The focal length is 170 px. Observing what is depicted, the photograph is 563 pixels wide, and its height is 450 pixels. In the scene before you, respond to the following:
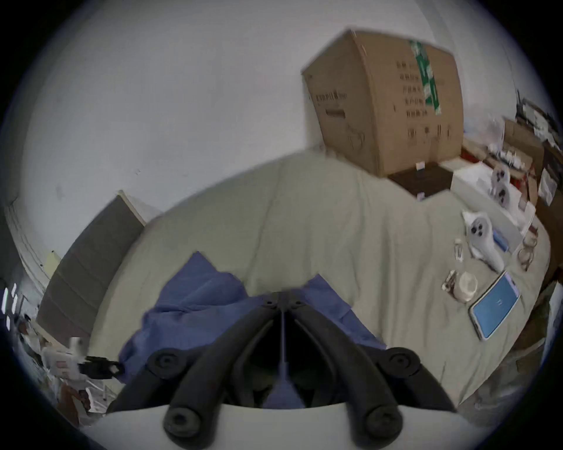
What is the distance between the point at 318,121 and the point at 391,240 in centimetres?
87.7

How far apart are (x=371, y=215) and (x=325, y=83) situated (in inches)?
23.45

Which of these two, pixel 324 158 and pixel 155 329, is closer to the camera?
pixel 155 329

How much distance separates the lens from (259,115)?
0.820 meters

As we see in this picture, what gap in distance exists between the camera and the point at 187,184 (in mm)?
1006

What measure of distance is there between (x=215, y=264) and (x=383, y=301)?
1.308 ft

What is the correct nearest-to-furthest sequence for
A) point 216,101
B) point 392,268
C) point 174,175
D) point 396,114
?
point 392,268, point 396,114, point 216,101, point 174,175

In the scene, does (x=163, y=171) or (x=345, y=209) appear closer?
(x=345, y=209)

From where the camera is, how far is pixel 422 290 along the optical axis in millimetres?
197

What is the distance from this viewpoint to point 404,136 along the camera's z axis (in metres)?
0.382

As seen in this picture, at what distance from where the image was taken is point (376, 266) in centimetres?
26.8

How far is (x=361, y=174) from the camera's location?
52.5 cm

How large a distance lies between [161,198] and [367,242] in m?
1.310

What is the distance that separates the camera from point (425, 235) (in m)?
0.266

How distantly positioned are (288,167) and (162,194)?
3.081 feet

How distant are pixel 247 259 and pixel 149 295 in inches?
15.61

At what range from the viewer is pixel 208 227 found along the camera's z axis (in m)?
0.596

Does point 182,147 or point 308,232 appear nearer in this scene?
point 308,232

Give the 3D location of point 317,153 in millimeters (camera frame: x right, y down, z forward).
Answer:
(193, -384, 821)

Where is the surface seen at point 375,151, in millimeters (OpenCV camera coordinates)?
(298, -234, 439)

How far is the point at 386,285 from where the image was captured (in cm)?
23.5

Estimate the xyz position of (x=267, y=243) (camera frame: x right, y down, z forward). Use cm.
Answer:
(-3.5, 4.6, 41.5)

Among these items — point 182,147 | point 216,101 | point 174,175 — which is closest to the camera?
point 216,101
